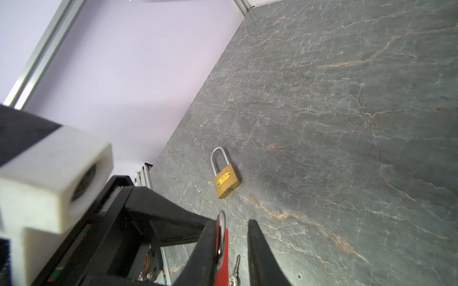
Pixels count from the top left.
Question: To come in line with the stationary gripper, must the silver shackle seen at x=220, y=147 move to the left?
Options: Yes | No
Answer: No

Question: From the silver shackle seen at x=220, y=147, in which camera directions and by how much does the padlock seen at x=226, y=179 lie? Left/right, up/down, forward/back please.
Options: right by 18 millimetres, up by 58 millimetres, back by 64 millimetres | right by 18 millimetres, down by 58 millimetres, back by 64 millimetres
Answer: right by 18 millimetres, down by 58 millimetres, back by 64 millimetres

